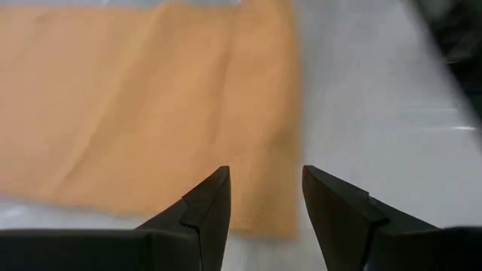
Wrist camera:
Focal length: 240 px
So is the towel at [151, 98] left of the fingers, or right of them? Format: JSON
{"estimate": "left"}
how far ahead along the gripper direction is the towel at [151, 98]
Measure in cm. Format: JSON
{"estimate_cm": 12.7}
